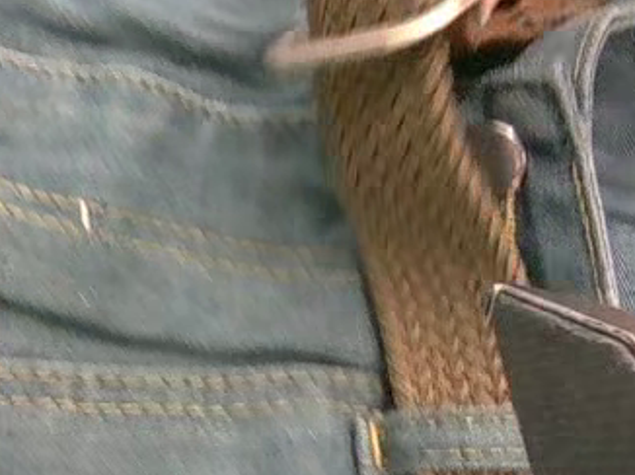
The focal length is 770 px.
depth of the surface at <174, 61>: 197 mm
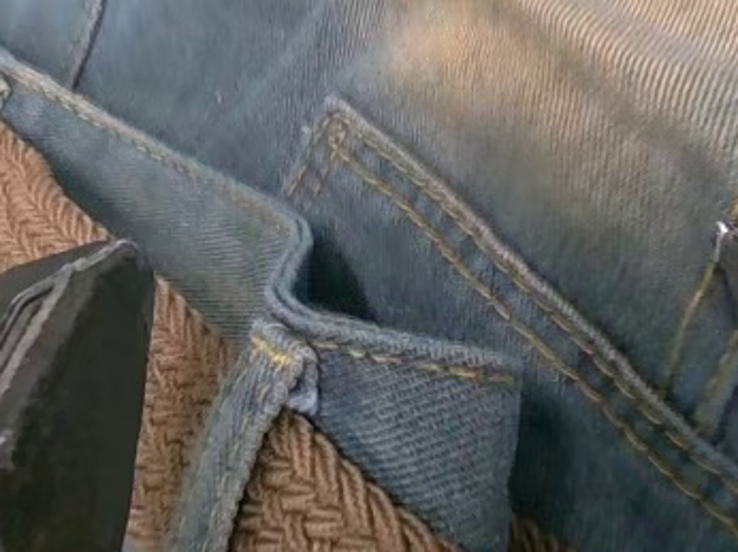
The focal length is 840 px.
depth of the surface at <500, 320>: 112 mm
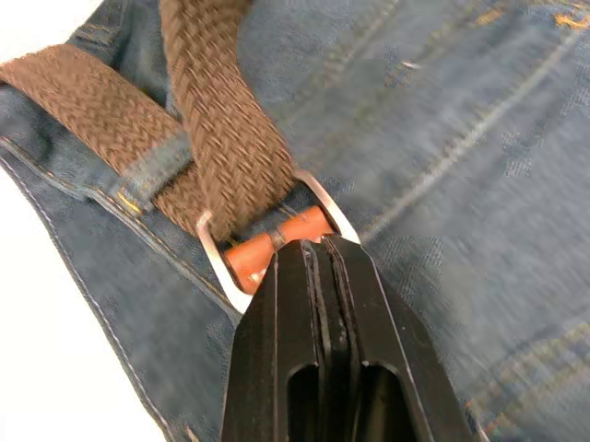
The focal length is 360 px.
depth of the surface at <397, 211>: 123 mm
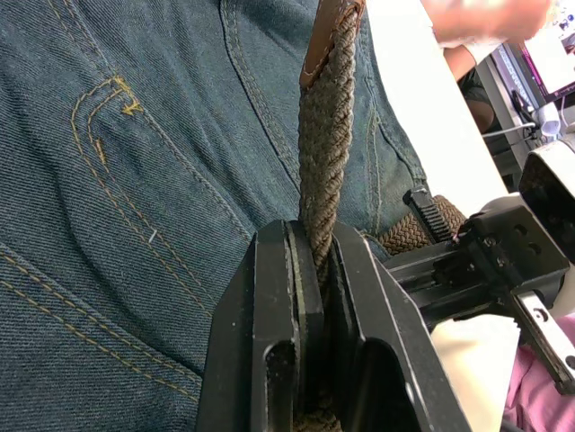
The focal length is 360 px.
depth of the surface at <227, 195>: 164 mm
